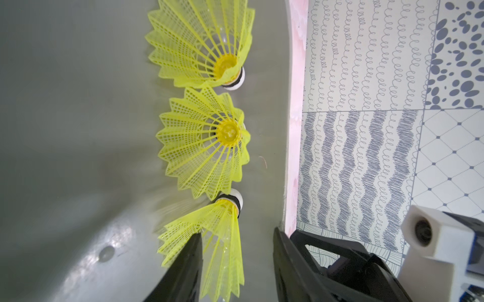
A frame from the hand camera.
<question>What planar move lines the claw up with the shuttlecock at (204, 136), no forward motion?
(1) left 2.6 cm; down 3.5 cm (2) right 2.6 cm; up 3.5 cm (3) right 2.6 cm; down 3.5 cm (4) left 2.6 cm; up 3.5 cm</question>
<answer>(4) left 2.6 cm; up 3.5 cm</answer>
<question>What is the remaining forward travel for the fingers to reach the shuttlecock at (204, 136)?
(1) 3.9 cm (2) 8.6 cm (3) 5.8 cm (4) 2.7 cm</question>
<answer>(3) 5.8 cm</answer>
